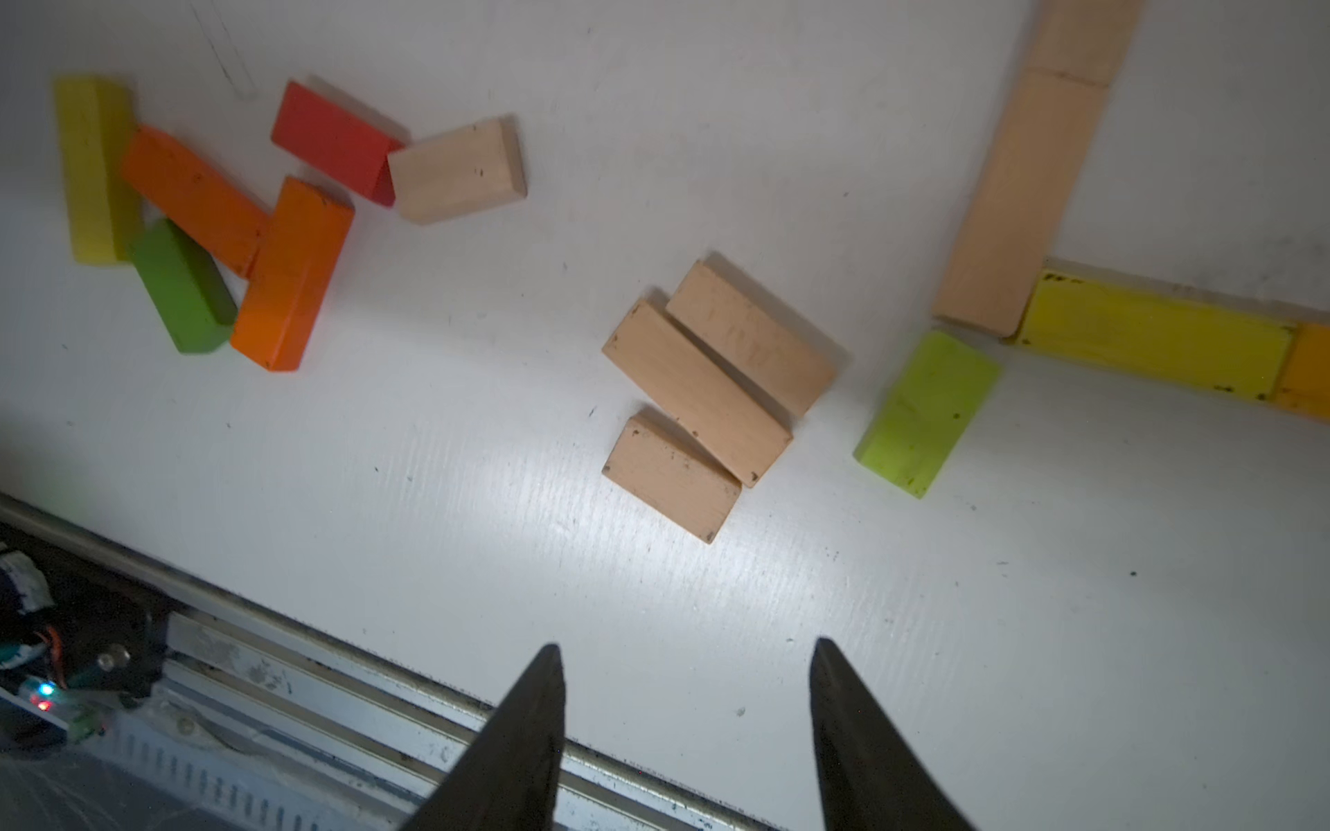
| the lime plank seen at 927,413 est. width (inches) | 1.3 |
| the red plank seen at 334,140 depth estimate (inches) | 8.8 |
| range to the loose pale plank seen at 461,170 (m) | 0.221 |
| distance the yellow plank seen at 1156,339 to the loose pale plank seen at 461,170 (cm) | 30.2 |
